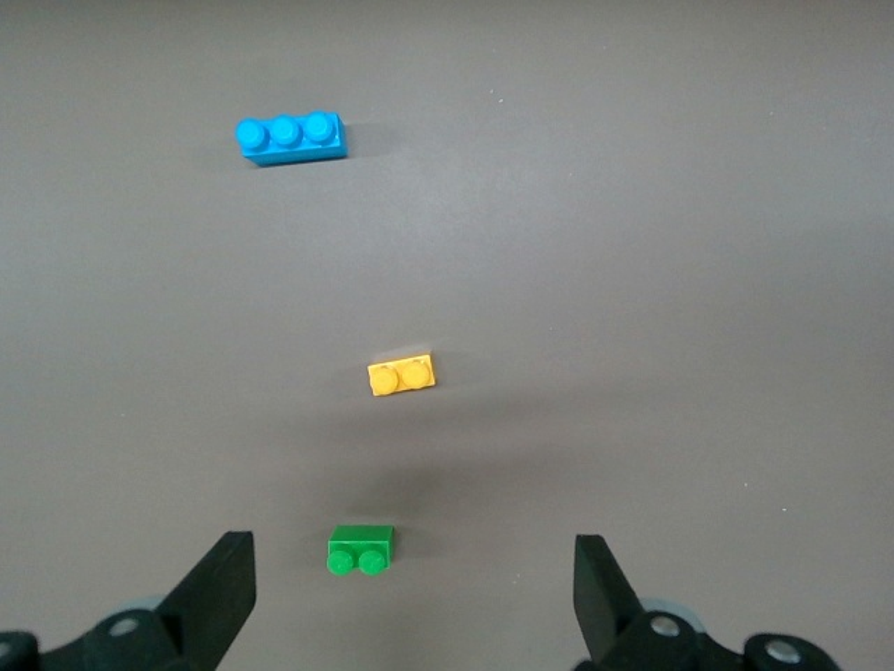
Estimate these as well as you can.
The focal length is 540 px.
Operator: How far are the tips of the gripper jaws from the green two-stud brick at pixel (365, 548)?
Robot: 43.1 centimetres.
Operator: How far should you strafe to line up with the yellow block?
Robot: Left by 4.5 centimetres.
Operator: Up or down in the image to point at the blue three-stud brick at pixel (287, 139)?
Robot: Up.
Operator: how far forward must the claw go to be level with the blue three-stud brick at pixel (287, 139)
Robot: 35.6 centimetres.
Operator: The gripper needs to line up with the blue three-stud brick at pixel (287, 139); what side-to-side move does that take?
Robot: Left by 14.3 centimetres.
